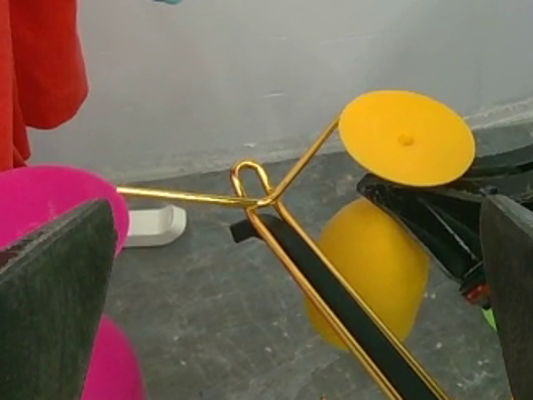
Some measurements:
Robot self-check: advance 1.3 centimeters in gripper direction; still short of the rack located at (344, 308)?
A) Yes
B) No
A)
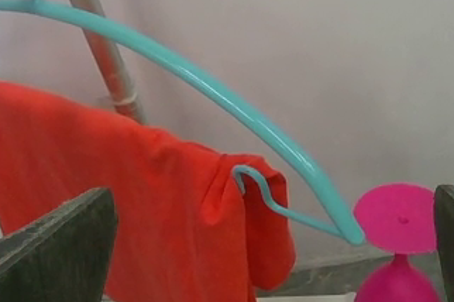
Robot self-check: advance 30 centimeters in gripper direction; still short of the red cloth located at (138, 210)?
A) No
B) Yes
A)
